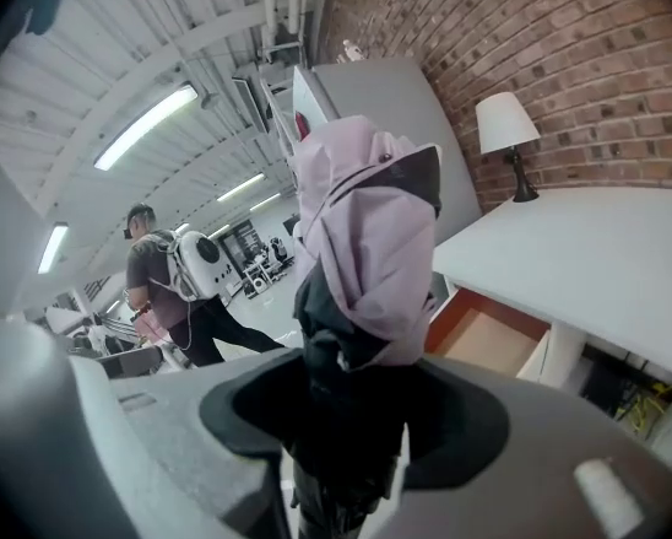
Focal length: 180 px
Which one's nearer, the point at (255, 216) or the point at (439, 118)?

the point at (439, 118)

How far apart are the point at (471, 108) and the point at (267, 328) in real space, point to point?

roughly 293.5 centimetres

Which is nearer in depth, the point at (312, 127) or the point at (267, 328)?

the point at (312, 127)

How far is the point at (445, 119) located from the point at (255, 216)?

roughly 441.6 centimetres

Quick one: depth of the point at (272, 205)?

roughly 426.3 centimetres

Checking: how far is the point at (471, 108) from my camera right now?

roughly 49.1 centimetres

